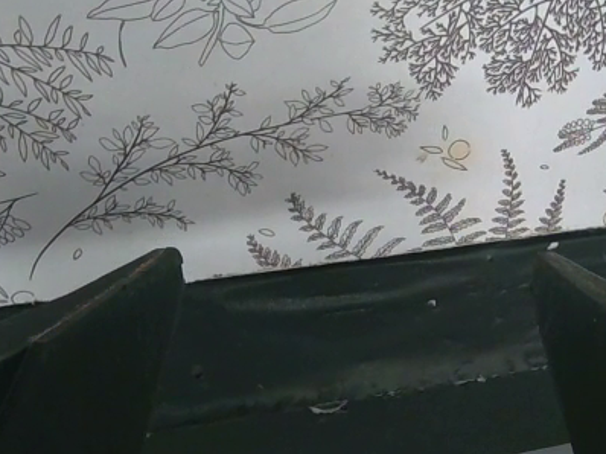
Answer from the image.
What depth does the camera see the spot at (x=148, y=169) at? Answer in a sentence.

Measured from the camera, the spot at (x=148, y=169) is 7.1 in away.

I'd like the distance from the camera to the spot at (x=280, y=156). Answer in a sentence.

The spot at (x=280, y=156) lies at roughly 7.2 in from the camera.

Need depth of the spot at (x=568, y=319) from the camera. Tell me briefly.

The spot at (x=568, y=319) sits 4.9 in from the camera.

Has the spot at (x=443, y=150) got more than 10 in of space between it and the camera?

No

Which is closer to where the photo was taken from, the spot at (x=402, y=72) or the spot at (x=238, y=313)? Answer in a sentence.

The spot at (x=402, y=72) and the spot at (x=238, y=313) differ in depth, and the closer of them is the spot at (x=402, y=72).

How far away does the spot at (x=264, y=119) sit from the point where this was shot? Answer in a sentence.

Along the camera's viewing axis, the spot at (x=264, y=119) is 6.9 in out.

